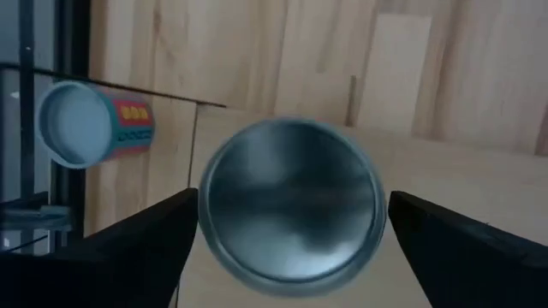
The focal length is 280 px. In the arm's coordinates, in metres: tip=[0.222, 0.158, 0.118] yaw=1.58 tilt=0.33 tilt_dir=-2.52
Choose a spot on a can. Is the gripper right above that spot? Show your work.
Can: at (291, 205)
Spot straight below the gripper: (301, 205)
Offset right in the picture: about -0.002 m
Offset up in the picture: about 0.004 m
Picture right, in the arm's axes = (cos(yaw), sin(yaw)) = (cos(1.58), sin(1.58)) = (-0.009, 1.000)
Picture up, in the arm's axes = (-sin(yaw), cos(yaw)) = (-1.000, -0.009)
Move = offset right * picture right + offset up * picture up = -0.002 * (-0.009, 1.000) + 0.004 * (-1.000, -0.009) = (-0.004, -0.002) m
New position = tip + move = (0.222, 0.158) + (-0.004, -0.002) = (0.218, 0.156) m
Length of the move = sqrt((-0.004)^2 + (-0.002)^2) = 0.004 m
Lined up (within 0.02 m)? 0.004 < 0.02, so yes
